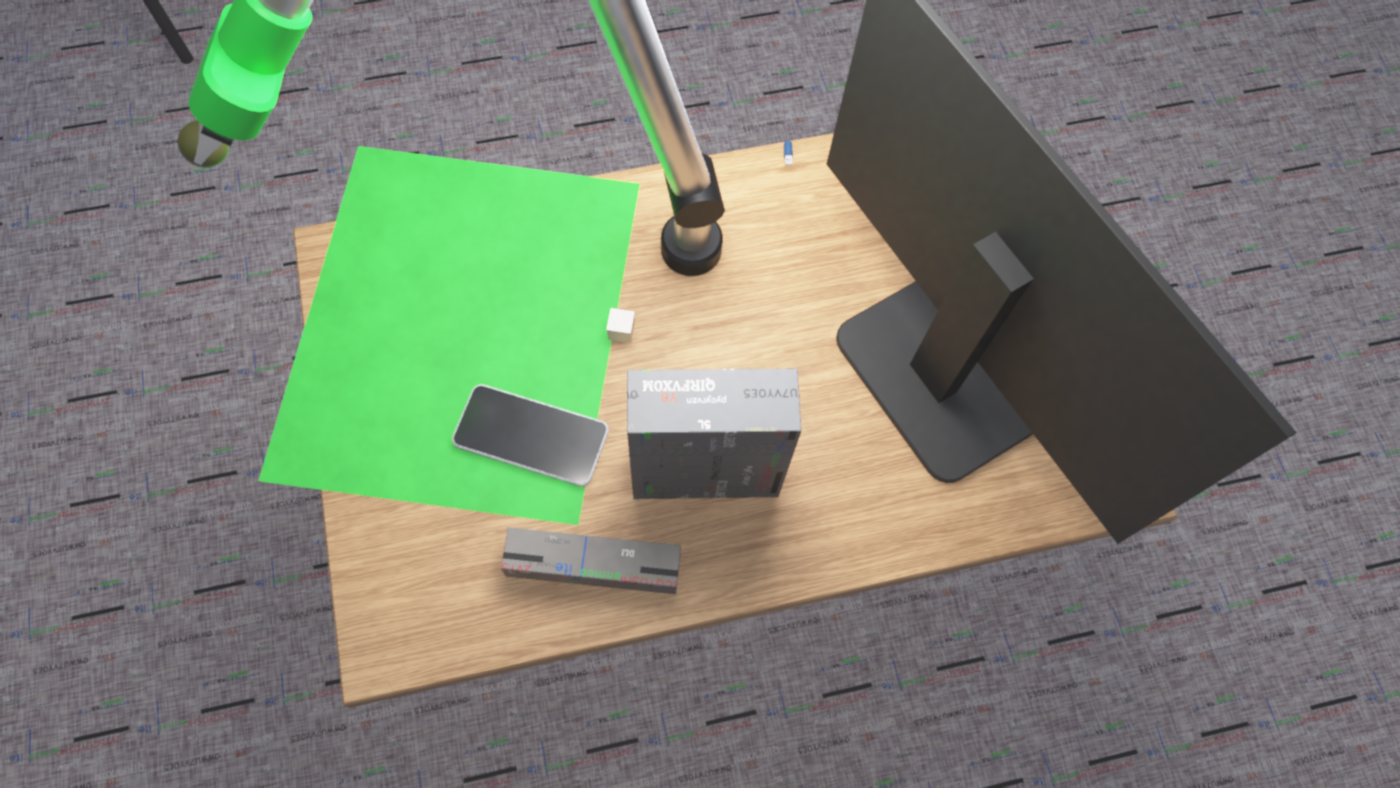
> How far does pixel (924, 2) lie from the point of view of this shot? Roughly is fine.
~903 mm.
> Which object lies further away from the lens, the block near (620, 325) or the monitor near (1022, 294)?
The block.
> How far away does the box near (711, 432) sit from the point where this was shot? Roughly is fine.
~966 mm.
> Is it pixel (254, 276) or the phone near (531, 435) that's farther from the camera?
Pixel (254, 276).
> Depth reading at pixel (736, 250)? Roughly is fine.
~1273 mm.
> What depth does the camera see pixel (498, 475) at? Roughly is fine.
~1162 mm.
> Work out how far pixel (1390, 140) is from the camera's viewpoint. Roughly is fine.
~2454 mm.
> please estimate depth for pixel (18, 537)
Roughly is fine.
~2023 mm.
